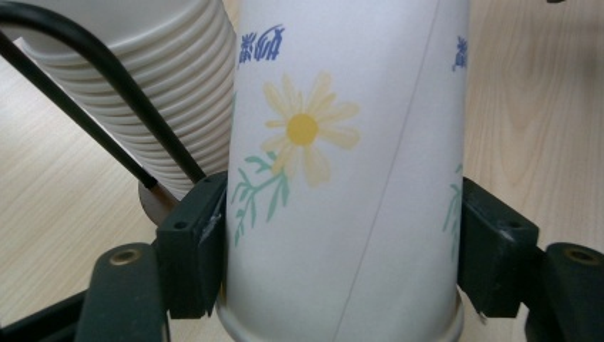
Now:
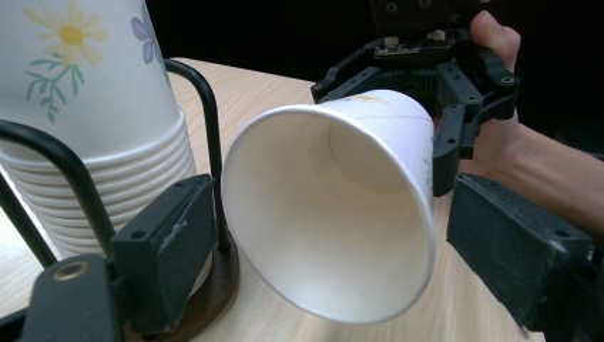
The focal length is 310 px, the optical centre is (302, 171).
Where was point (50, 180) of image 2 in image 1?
[86, 74]
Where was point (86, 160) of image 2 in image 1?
[112, 44]
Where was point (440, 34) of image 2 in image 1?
out of view
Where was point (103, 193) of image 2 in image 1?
[143, 83]
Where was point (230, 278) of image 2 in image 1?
hidden
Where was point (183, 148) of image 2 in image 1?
[219, 19]
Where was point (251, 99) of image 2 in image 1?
out of view
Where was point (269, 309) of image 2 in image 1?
hidden
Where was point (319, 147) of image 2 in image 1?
out of view
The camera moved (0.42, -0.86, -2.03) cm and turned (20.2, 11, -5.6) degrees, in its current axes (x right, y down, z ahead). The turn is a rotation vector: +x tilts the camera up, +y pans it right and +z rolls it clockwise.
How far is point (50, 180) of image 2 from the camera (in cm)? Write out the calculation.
Match in image 1: (86, 74)
Lens distortion: small
With the camera's turn undone = (86, 74) rotated by (-20.2, -11, 5.6) degrees = (8, 155)
Disparity in x = 8 - 50 = -42 px
Pixels from centre = 8 - 302 = -294 px
Depth = (focal length * move right - pixels from centre * move ahead) / disparity = (310 * 0.42 - (-294) * (-2.03)) / (-42) = (130.2 - 596.82) / (-42) = -466.62 / (-42) = 11.1 cm
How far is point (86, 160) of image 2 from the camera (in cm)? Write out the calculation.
Match in image 1: (112, 44)
Lens distortion: small
With the camera's turn undone = (112, 44) rotated by (-20.2, -11, 5.6) degrees = (51, 130)
Disparity in x = 51 - 86 = -35 px
Pixels from centre = 51 - 302 = -251 px
Depth = (focal length * move right - pixels from centre * move ahead) / disparity = (310 * 0.42 - (-251) * (-2.03)) / (-35) = (130.2 - 509.53) / (-35) = -379.33 / (-35) = 10.8 cm
